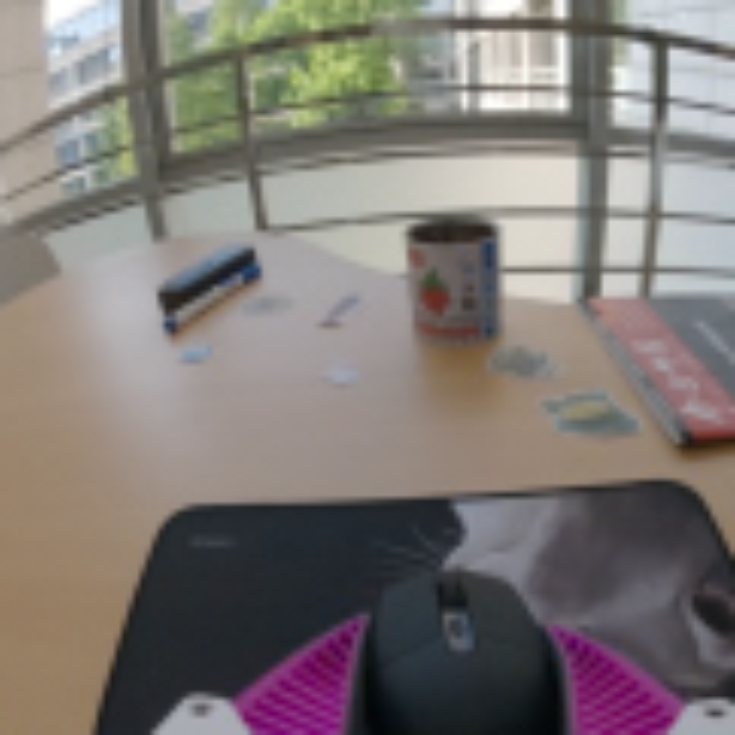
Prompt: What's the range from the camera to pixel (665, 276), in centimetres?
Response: ~165.3 cm

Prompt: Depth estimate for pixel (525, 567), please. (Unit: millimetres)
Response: ~224 mm

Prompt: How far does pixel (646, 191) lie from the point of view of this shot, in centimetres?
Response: ~152.8 cm

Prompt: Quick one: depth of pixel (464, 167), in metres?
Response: ~1.610 m

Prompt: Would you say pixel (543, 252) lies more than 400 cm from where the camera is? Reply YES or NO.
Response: NO

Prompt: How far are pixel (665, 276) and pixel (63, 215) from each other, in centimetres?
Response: ~231.5 cm

